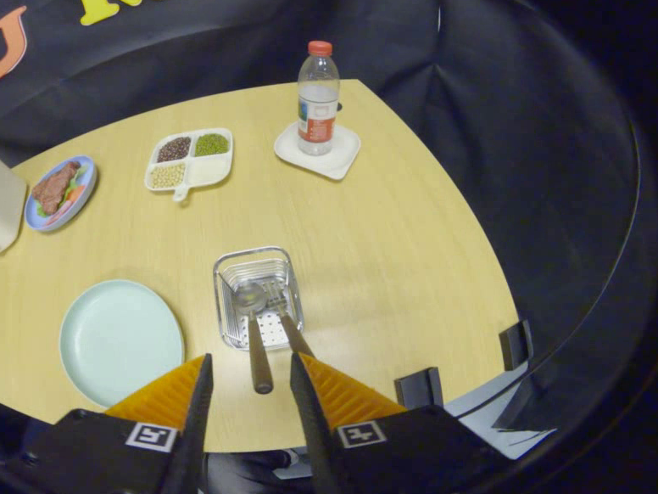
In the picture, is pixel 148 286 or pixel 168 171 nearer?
pixel 148 286

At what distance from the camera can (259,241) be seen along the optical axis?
1.172ft

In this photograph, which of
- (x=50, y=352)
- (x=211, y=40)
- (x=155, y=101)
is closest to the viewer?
(x=50, y=352)

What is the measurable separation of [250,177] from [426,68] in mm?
796

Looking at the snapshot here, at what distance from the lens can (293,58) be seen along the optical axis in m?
0.595

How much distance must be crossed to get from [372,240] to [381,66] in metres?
0.719

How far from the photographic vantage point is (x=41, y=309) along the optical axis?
24.2 centimetres

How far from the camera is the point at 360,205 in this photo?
1.328 ft

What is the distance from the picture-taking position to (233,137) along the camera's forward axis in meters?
0.451

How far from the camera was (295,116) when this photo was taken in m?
0.497

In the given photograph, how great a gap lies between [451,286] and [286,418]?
0.287 m

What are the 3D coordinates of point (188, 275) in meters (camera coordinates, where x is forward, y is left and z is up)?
(0.322, 0.181, -0.044)

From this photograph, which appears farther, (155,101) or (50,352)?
(155,101)

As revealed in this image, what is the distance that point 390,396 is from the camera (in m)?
0.277

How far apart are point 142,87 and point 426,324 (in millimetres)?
878

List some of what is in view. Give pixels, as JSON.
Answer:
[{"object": "wire holder", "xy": [258, 296]}]

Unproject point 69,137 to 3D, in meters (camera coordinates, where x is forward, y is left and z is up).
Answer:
(0.472, 0.755, 0.399)

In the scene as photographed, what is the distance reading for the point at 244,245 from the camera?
0.352 metres
